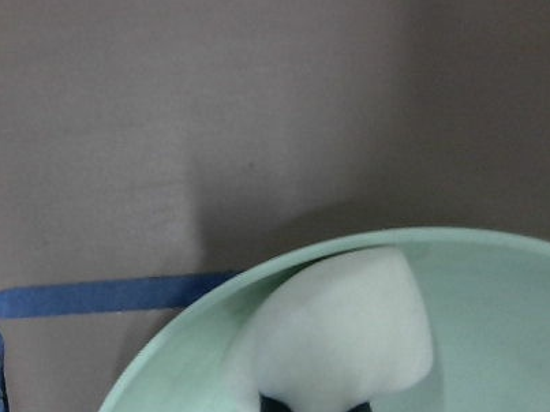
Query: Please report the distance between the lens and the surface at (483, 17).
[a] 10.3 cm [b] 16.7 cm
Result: [b] 16.7 cm
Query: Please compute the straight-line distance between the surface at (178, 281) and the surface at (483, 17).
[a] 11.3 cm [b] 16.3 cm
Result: [a] 11.3 cm
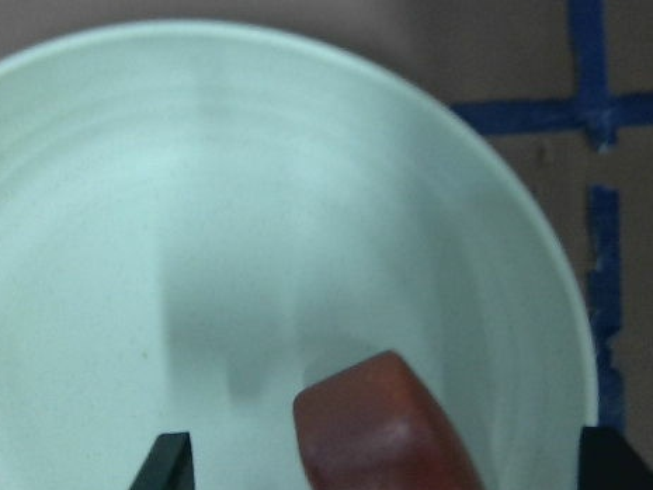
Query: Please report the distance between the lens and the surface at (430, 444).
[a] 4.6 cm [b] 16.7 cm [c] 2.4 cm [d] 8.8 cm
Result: [b] 16.7 cm
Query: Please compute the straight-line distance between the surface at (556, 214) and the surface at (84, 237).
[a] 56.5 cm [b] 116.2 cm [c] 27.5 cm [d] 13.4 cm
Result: [d] 13.4 cm
